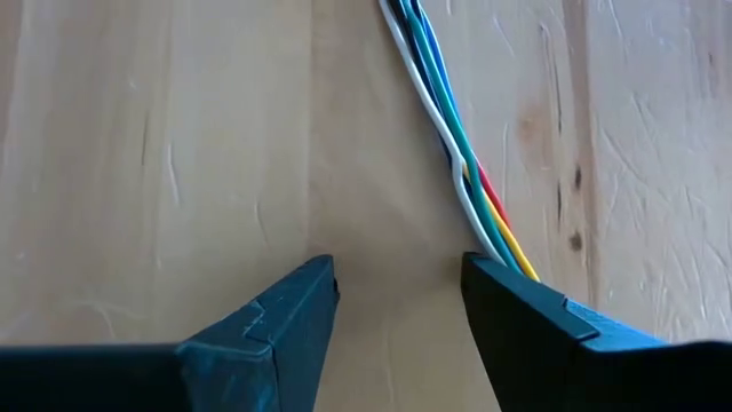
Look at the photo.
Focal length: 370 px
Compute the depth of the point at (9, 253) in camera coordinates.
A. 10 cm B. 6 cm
A. 10 cm
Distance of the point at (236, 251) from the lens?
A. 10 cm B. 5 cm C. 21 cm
A. 10 cm
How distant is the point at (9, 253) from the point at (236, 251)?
6 cm
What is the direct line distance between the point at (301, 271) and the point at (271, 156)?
4 cm
